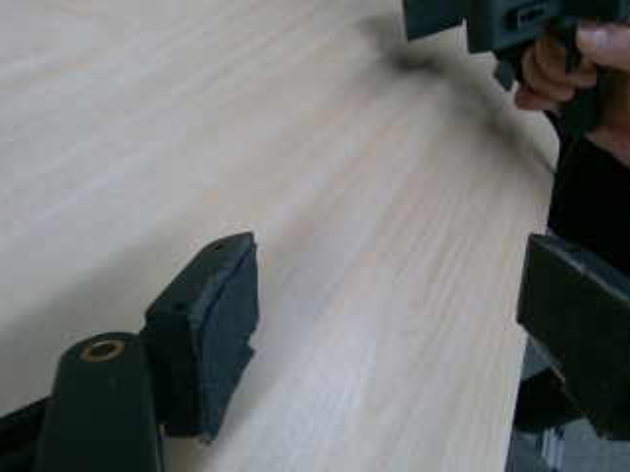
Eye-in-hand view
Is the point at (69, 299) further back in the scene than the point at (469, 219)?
No.

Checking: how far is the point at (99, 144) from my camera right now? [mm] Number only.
139

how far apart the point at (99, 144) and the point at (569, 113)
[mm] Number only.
267

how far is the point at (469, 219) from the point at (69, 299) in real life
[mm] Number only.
195

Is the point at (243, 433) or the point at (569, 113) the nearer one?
point at (243, 433)

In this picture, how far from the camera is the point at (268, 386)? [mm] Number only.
134

